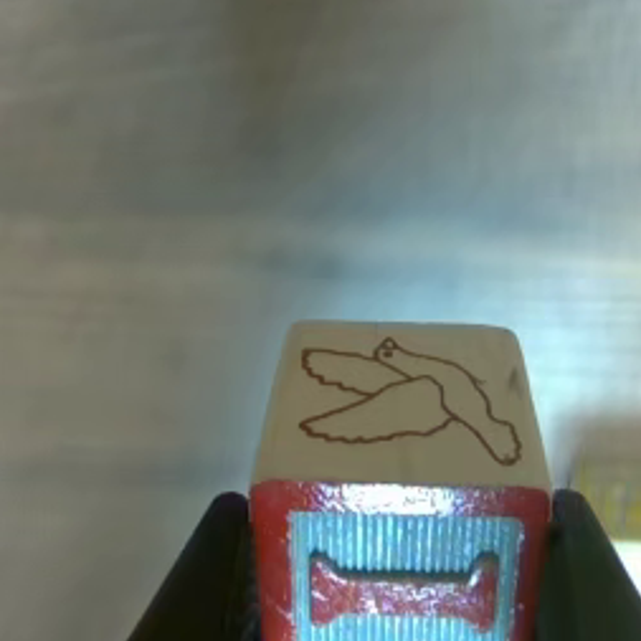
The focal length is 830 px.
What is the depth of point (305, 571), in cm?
7.4
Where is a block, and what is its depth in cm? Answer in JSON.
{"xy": [401, 480], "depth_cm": 7.8}
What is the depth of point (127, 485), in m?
0.23
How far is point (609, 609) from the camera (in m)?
0.07
